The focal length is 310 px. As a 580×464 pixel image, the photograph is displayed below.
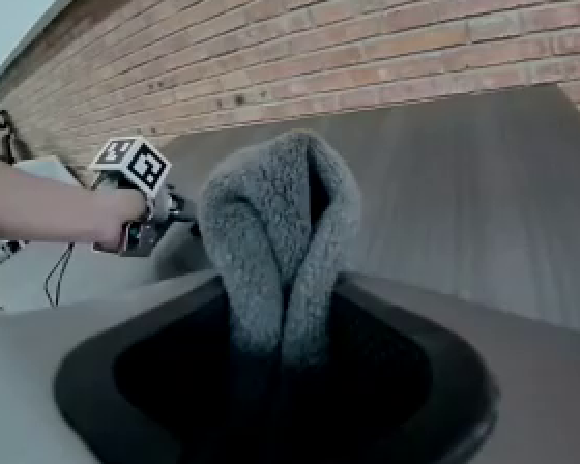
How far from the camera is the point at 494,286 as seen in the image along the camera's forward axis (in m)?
0.304

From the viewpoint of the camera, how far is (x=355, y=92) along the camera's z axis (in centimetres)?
75.2

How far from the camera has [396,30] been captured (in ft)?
1.960

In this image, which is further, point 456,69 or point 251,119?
point 251,119

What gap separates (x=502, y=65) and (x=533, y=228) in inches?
18.47

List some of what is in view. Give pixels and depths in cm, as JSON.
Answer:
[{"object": "cloth", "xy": [276, 201], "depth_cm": 10.1}]

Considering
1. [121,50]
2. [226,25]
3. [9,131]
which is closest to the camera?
[226,25]

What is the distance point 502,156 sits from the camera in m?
0.438

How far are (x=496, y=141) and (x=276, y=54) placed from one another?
1.995ft

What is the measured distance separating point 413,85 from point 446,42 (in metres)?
0.135

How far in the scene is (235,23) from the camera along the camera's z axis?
2.458 feet

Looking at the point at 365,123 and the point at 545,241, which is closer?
the point at 545,241

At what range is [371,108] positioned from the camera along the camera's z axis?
75.7 centimetres

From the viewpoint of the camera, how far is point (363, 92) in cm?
74.2

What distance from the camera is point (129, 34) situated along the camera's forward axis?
94.0 cm

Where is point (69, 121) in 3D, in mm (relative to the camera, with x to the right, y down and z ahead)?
(-1335, -575, 1568)

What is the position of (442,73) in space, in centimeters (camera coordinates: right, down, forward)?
(36.8, -35.2, 62.7)

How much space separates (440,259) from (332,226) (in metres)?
0.299
